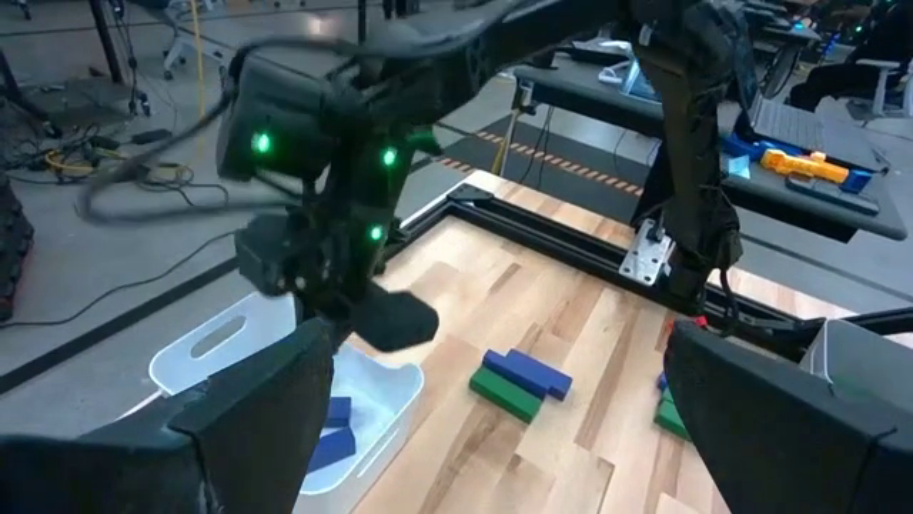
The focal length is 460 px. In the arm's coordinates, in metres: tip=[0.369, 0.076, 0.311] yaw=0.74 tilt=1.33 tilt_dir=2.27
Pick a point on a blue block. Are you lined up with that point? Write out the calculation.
Blue block: at (334, 449)
Going straight down, the gripper lands: below the image
Offset right in the image ≈ -0.074 m
Offset up in the image ≈ 0.157 m
Image right, in the arm's axes = (cos(yaw), sin(yaw)) = (cos(0.74), sin(0.74)) = (0.738, 0.674)
Image up, in the arm's axes = (-sin(yaw), cos(yaw)) = (-0.674, 0.738)
Move = offset right · image right + offset up · image up = -0.074 · (0.738, 0.674) + 0.157 · (-0.674, 0.738) = (-0.160, 0.066) m
Target = tip + move = (0.369, 0.076) + (-0.160, 0.066) = (0.209, 0.142) m
Distance to move = √((-0.160)² + 0.066²) = 0.173 m
Lined up (within 0.02 m)? 0.173 ≥ 0.02, so no
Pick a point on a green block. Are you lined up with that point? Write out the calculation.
Green block: at (490, 384)
Going straight down, the gripper lands: below the image
Offset right in the image ≈ 0.066 m
Offset up in the image ≈ 0.243 m
Image right, in the arm's axes = (cos(yaw), sin(yaw)) = (cos(0.74), sin(0.74)) = (0.738, 0.674)
Image up, in the arm's axes = (-sin(yaw), cos(yaw)) = (-0.674, 0.738)
Move = offset right · image right + offset up · image up = 0.066 · (0.738, 0.674) + 0.243 · (-0.674, 0.738) = (-0.115, 0.224) m
Target = tip + move = (0.369, 0.076) + (-0.115, 0.224) = (0.254, 0.300) m
Distance to move = √((-0.115)² + 0.224²) = 0.252 m
Lined up (within 0.02 m)? 0.252 ≥ 0.02, so no
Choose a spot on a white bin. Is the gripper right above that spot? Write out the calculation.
White bin: at (381, 387)
Going straight down, the gripper lands: below the image
Offset right in the image ≈ -0.043 m
Offset up in the image ≈ 0.214 m
Image right, in the arm's axes = (cos(yaw), sin(yaw)) = (cos(0.74), sin(0.74)) = (0.738, 0.674)
Image up, in the arm's axes = (-sin(yaw), cos(yaw)) = (-0.674, 0.738)
Move = offset right · image right + offset up · image up = -0.043 · (0.738, 0.674) + 0.214 · (-0.674, 0.738) = (-0.176, 0.129) m
Target = tip + move = (0.369, 0.076) + (-0.176, 0.129) = (0.193, 0.205) m
Distance to move = √((-0.176)² + 0.129²) = 0.218 m
Lined up (within 0.02 m)? 0.218 ≥ 0.02, so no
